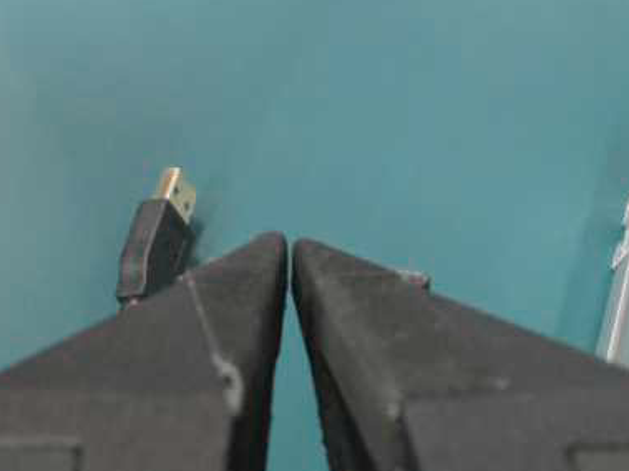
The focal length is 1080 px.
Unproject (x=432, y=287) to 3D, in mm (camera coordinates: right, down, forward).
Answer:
(14, 6, 125)

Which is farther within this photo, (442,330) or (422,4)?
(422,4)

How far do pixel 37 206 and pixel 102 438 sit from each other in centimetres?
19.1

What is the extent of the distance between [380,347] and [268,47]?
23.5 centimetres

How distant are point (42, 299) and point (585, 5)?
22.5cm

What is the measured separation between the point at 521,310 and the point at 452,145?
58 mm

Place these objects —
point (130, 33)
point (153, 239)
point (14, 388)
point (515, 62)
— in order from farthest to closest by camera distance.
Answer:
1. point (515, 62)
2. point (130, 33)
3. point (153, 239)
4. point (14, 388)

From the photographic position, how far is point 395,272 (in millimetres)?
131

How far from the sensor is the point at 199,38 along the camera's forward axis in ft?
1.05

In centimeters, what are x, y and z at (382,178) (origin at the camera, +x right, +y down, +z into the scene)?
(1.9, -1.6, 30.5)

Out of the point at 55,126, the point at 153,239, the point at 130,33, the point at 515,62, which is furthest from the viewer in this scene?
the point at 515,62

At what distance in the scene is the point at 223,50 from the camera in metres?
0.32

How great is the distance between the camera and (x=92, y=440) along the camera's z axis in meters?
0.09

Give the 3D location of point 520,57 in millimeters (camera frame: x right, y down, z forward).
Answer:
(67, -58, 353)

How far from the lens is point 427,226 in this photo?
0.30 m

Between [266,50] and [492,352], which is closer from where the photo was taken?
[492,352]

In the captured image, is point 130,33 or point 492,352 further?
point 130,33

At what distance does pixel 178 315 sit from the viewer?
0.11 m

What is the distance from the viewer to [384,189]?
302 millimetres

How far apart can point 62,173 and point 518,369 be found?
0.20 meters

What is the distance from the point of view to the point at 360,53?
0.34 meters

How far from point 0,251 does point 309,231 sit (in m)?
0.08

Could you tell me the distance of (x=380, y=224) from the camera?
0.29 metres
